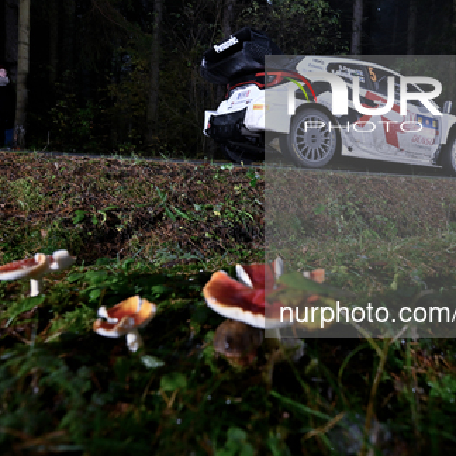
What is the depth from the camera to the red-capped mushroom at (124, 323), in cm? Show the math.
Edge pixels: (93, 322), (142, 344)
Actual span across the line of sight ≈ 15.2 cm
Span in the image = √((142 - 93)² + (344 - 322)²) = 54 px
Focal length ≈ 360 px
Depth = focal length · actual span / span in the image = 360 · 15.2 / 54 = 101.3 cm
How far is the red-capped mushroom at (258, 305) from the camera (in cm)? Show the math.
Edge pixels: (215, 312), (308, 312)
Actual span across the line of sight ≈ 26.6 cm
Span in the image = 308 - 215 = 93 px
Depth = focal length · actual span / span in the image = 360 · 26.6 / 93 = 103.0 cm
